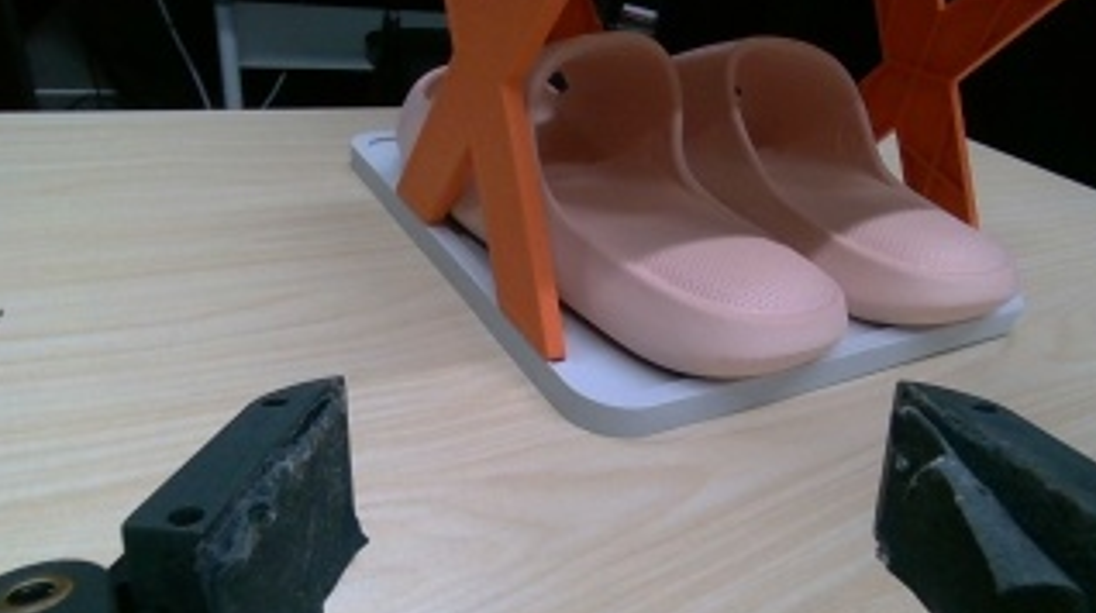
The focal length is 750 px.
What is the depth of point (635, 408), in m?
0.237
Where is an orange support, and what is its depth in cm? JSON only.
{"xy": [942, 36], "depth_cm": 34.8}
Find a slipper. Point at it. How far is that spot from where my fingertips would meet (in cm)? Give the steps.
Where the fingertips would meet: at (618, 438), depth: about 11.4 cm
Slipper: at (784, 160), depth: about 36.2 cm
Forward = object depth - fingertip depth = 36.2 - 11.4 = 24.8 cm
Right of the fingertips: about 10.1 cm
Down from the fingertips: about -11.9 cm
Distance = sqrt(forward^2 + right^2 + down^2) = sqrt(24.8^2 + 10.1^2 + (-11.9)^2) = 29.3 cm
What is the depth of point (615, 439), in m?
0.239
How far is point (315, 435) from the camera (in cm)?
8.9
